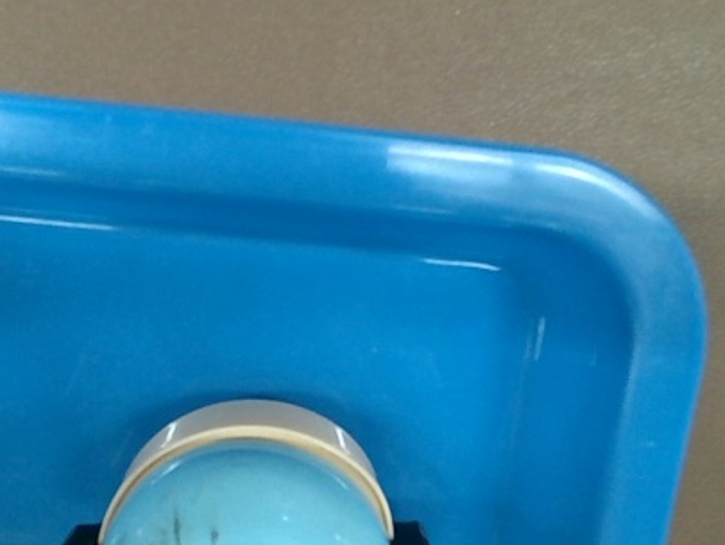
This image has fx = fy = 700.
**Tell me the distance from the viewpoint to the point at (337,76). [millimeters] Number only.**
154

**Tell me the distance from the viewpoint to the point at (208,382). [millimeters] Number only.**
157

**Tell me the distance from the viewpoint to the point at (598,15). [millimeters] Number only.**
158

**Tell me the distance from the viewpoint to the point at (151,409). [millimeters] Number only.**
157

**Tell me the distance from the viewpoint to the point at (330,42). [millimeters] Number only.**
153

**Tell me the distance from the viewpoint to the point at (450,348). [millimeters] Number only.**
160

